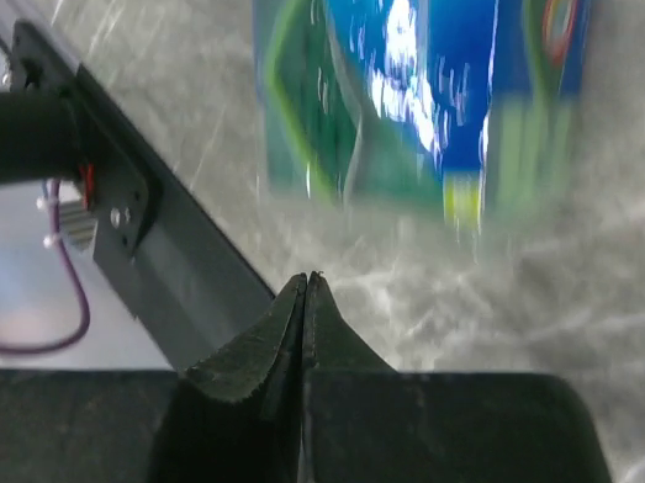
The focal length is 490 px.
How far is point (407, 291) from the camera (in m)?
0.197
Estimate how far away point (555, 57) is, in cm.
11.3
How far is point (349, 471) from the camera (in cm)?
3.0
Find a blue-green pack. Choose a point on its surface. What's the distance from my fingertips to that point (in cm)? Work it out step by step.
Where the fingertips would meet: at (308, 288), depth ≈ 14.9 cm
Blue-green pack: at (418, 57), depth ≈ 10.2 cm
Ahead = object depth − fingertip depth = 10.2 − 14.9 = -4.7 cm
Right of the fingertips ≈ 2.5 cm
Down from the fingertips ≈ -5.4 cm
Straight-line distance = √(ahead² + right² + down²) = √((-4.7)² + 2.5² + (-5.4)²) = 7.6 cm
